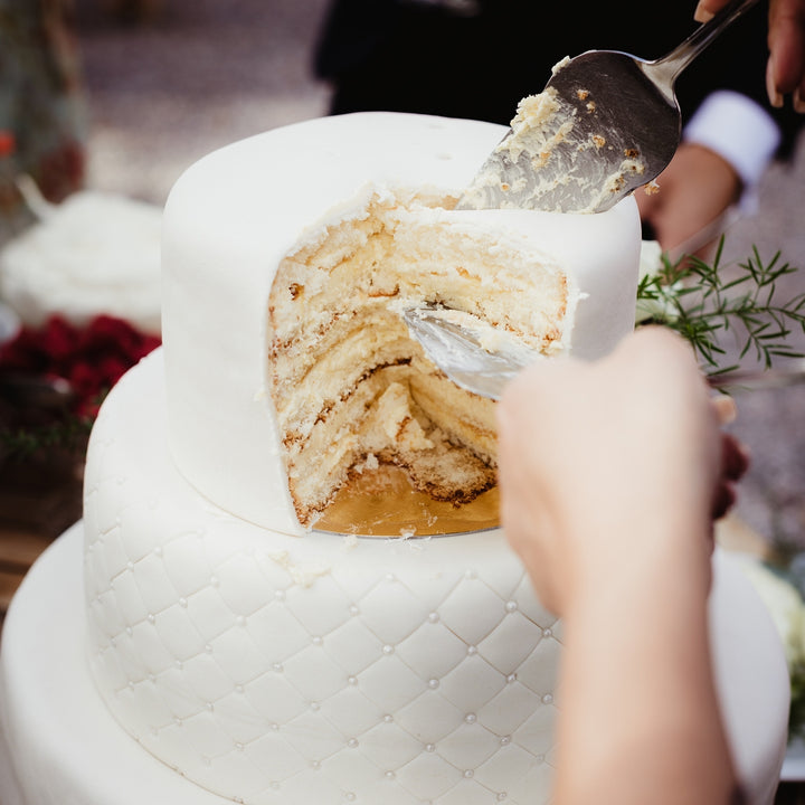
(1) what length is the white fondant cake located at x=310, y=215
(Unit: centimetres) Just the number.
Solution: 20.0
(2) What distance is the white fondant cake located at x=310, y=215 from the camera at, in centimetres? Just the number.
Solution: 56.2
